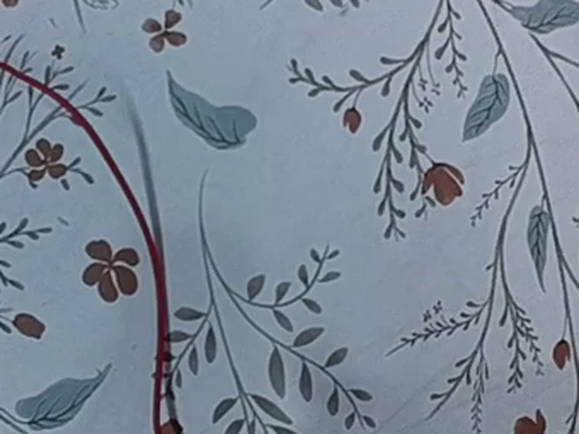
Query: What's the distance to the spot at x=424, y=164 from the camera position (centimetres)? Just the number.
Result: 15.7
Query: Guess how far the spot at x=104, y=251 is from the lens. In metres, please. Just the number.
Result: 0.151
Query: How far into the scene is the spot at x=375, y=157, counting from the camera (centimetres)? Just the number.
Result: 15.6
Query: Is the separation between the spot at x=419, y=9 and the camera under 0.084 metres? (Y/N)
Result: N
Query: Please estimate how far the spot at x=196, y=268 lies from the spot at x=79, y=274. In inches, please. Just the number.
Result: 1.3
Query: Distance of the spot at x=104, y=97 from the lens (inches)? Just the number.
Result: 6.0
